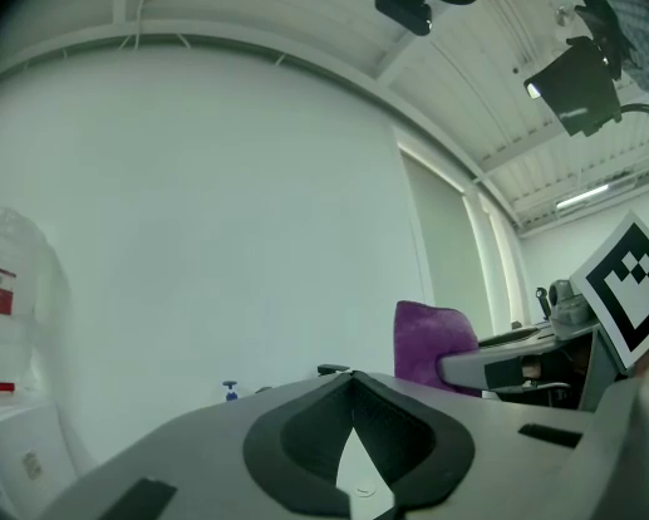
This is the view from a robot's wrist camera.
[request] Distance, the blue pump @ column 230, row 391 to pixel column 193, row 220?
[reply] 0.528 meters
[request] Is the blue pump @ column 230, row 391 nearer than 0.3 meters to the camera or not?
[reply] no
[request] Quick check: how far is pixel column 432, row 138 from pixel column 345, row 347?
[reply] 1.823 meters
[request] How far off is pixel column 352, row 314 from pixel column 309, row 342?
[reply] 0.193 meters
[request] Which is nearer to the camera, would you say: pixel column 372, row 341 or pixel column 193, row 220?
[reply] pixel column 193, row 220
